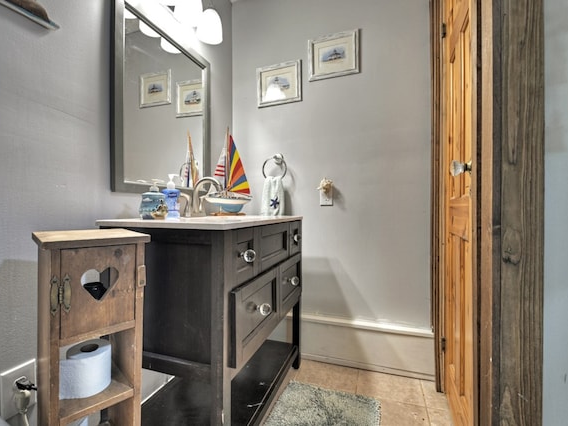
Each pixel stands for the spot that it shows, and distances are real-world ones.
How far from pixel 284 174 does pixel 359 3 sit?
1.11m

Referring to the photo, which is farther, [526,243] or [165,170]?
[165,170]

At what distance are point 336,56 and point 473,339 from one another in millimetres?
1650

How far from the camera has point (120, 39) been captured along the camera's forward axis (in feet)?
3.49

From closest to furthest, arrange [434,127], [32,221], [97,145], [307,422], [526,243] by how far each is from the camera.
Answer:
[526,243] < [32,221] < [97,145] < [307,422] < [434,127]

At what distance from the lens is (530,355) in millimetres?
561

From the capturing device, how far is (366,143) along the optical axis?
1667 mm

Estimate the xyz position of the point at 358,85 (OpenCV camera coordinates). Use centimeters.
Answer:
(45, -78, 168)

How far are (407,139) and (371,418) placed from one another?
4.67 feet

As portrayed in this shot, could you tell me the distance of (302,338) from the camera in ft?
5.83

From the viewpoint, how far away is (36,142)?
0.81m

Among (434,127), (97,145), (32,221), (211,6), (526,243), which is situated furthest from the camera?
(211,6)

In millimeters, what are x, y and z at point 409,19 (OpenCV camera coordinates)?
(711, -1099, 1568)

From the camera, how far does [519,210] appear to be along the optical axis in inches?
22.0

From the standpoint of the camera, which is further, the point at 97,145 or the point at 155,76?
the point at 155,76

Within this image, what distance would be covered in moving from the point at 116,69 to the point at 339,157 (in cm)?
122

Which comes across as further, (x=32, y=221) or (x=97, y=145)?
(x=97, y=145)

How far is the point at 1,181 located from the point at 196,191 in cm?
70

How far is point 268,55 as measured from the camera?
73.7 inches

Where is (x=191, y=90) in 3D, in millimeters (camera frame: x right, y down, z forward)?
(-524, -692, 1537)

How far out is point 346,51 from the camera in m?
1.69

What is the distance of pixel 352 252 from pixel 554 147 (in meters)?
1.22

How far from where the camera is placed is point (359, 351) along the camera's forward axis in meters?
1.65
